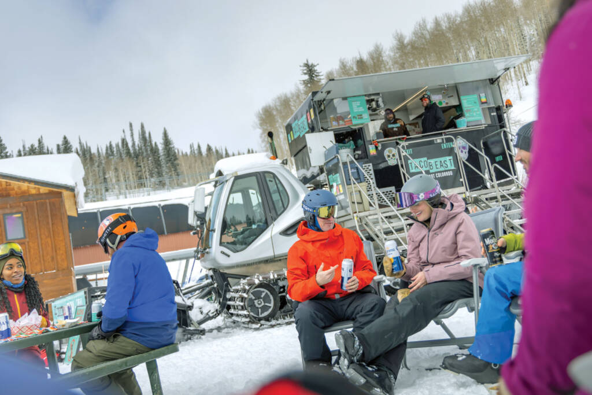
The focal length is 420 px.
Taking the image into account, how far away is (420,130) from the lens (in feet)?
31.3

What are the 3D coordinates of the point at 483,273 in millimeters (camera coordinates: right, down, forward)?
(1432, 578, 3184)

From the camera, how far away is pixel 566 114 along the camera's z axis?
572 mm

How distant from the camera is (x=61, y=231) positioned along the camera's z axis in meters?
9.70

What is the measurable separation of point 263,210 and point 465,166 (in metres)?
4.27

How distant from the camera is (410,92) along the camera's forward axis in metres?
8.81

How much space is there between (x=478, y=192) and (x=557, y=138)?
742cm

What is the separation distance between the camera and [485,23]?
1382 inches

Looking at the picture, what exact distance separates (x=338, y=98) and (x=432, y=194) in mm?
4996

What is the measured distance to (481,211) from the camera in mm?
4113

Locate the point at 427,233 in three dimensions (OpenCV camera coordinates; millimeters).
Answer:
(1093, 298, 3467)

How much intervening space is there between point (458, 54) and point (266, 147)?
21.1 meters

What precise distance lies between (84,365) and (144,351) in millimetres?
427

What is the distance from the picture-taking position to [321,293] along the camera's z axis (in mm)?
3314

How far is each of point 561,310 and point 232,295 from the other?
5.54 meters

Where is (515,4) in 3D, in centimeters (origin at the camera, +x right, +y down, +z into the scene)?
(1841, -1621, 3500)

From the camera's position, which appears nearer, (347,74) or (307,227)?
(307,227)

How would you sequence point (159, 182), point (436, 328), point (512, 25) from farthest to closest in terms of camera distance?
point (159, 182), point (512, 25), point (436, 328)

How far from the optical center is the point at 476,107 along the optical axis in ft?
27.8

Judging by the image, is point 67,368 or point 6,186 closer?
point 67,368

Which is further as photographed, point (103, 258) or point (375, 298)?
point (103, 258)

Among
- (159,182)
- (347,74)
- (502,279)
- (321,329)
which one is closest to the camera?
(502,279)

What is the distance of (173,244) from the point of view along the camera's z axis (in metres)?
17.8
